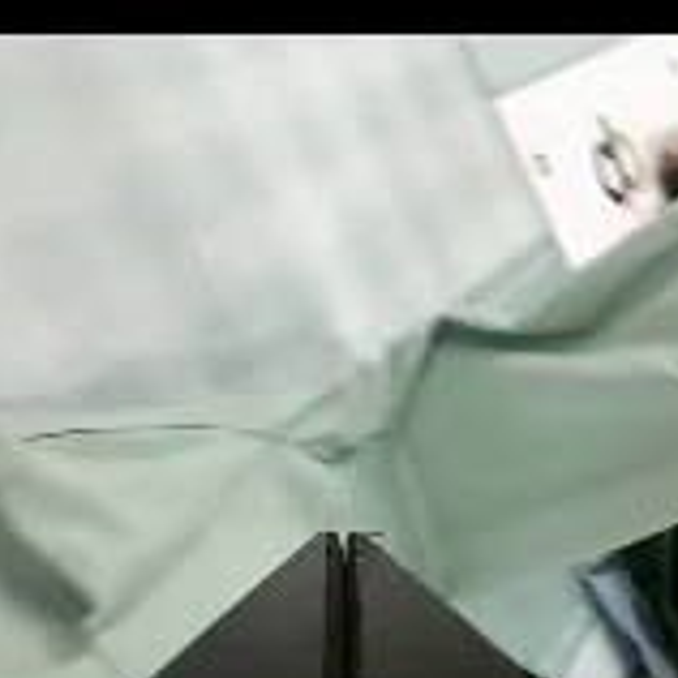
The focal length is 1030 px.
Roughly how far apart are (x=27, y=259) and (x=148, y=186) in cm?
9.2

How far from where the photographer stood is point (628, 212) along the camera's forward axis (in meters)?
0.99

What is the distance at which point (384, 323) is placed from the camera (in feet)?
2.21

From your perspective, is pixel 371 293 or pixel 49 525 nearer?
pixel 49 525

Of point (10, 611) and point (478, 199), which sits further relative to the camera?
point (478, 199)

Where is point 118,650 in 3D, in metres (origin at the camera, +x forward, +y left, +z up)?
(0.468, 0.102, -0.143)

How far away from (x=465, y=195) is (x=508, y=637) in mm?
328

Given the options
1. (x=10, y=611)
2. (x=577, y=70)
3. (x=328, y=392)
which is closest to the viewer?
(x=10, y=611)

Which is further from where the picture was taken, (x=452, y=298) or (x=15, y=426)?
(x=452, y=298)

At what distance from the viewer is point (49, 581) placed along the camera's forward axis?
1.487 ft

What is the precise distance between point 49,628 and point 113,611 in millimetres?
34

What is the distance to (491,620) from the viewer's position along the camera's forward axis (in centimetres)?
66.8

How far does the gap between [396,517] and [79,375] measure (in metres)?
0.23

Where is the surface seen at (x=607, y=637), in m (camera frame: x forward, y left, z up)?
(0.761, -0.202, -0.225)

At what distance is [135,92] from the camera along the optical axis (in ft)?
1.87

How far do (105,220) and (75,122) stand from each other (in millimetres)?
53

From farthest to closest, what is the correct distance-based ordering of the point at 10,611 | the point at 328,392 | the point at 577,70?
the point at 577,70, the point at 328,392, the point at 10,611

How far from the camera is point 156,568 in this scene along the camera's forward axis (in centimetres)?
49.6

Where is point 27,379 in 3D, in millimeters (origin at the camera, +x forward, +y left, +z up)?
(473, 142, -19)

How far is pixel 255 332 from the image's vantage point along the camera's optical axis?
0.59 m

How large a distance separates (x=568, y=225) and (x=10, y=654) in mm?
622

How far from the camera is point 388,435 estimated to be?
642 mm

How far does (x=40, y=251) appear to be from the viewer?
497mm
